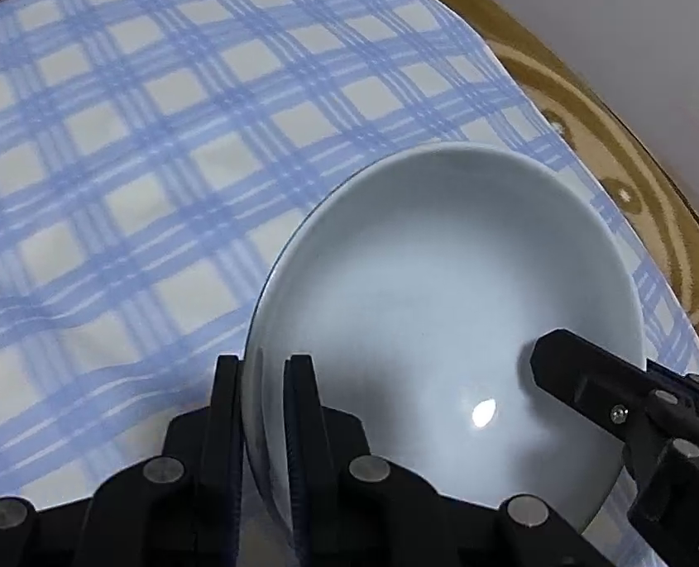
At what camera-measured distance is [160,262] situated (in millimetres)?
224

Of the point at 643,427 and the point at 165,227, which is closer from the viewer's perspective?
the point at 643,427

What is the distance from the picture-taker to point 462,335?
0.513 feet

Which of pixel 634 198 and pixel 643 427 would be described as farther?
pixel 634 198

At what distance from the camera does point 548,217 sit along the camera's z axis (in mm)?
137

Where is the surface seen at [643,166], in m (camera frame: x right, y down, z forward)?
(0.258, -0.092, 0.380)

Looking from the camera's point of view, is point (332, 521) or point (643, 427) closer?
point (332, 521)

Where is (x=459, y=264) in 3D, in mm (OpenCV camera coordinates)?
(34, -6, 153)

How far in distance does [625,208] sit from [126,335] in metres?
0.348

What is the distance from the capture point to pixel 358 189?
0.402 ft

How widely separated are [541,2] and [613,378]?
3.718 ft

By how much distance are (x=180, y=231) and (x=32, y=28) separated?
186 mm

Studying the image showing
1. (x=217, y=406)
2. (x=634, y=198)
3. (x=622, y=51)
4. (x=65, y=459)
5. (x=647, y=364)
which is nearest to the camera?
(x=217, y=406)

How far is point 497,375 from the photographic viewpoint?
156 millimetres

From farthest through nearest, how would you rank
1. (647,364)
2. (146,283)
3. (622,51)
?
1. (622,51)
2. (146,283)
3. (647,364)

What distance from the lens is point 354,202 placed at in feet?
0.410

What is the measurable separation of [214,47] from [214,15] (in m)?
0.034

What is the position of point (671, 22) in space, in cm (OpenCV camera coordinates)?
(67.7, -49.1, 77.9)

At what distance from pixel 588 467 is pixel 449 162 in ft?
0.324

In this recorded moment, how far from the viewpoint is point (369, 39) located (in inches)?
12.55

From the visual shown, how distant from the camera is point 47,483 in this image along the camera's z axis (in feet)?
0.557

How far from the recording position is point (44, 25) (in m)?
0.256

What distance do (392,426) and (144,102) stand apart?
0.714 feet
